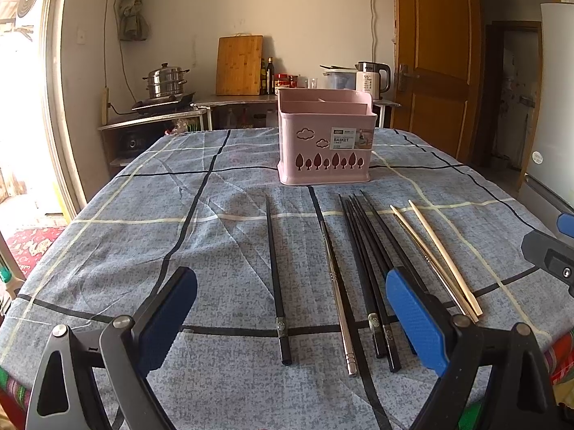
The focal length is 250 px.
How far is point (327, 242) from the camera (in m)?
0.26
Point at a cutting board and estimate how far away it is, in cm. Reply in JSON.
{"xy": [239, 65], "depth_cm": 152.0}
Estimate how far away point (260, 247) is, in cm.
25.4
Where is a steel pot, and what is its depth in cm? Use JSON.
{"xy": [166, 80], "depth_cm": 126.6}
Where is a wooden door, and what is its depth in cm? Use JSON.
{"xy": [434, 49], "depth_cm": 125.9}
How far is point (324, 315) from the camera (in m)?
0.18
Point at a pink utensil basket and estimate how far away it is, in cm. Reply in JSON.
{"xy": [325, 136], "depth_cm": 35.9}
